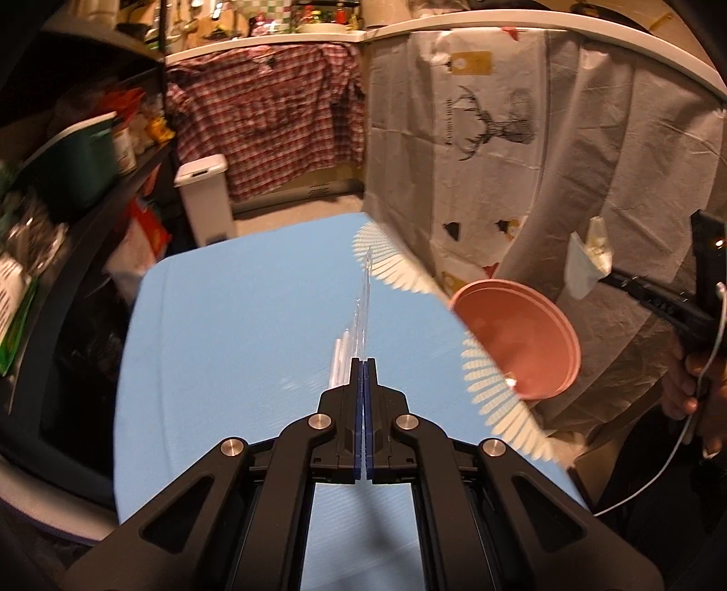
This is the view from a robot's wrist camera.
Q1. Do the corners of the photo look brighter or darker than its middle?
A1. Darker

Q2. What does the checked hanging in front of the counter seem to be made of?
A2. Fabric

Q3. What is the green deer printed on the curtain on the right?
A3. The deer print is dark grey or black, not green

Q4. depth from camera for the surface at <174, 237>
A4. Estimated at 88.2 cm.

